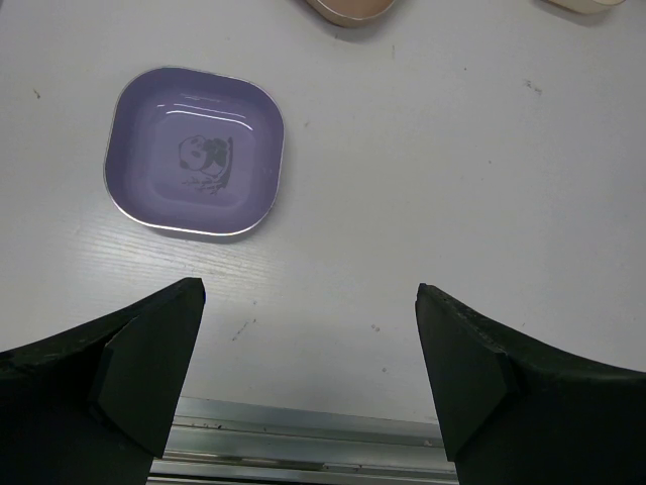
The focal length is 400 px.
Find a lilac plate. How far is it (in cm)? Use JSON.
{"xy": [194, 157], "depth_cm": 36.5}
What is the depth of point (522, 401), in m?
0.071
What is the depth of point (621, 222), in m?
0.456
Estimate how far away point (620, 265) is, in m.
0.449
